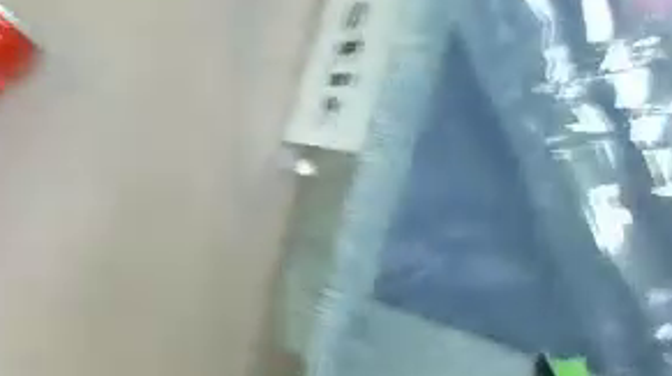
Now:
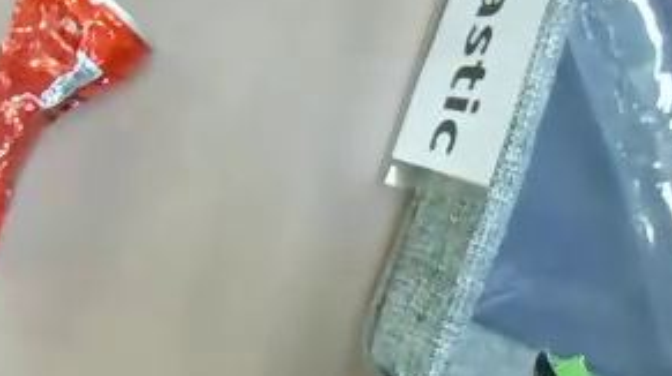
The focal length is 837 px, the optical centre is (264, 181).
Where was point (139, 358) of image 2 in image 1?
[48, 355]
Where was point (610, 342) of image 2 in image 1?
[519, 313]
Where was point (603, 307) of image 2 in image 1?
[514, 280]
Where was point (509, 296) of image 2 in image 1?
[421, 274]
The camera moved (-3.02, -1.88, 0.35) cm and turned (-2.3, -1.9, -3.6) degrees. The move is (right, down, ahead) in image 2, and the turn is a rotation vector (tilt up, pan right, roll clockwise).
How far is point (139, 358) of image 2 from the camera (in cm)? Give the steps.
In image 1: (48, 355)
Lens distortion: too large to triangulate
Depth by eye ≈ 32.5 cm
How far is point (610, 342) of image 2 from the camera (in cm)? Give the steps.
In image 1: (519, 313)
Lens distortion: too large to triangulate
Depth by eye ≈ 33.0 cm
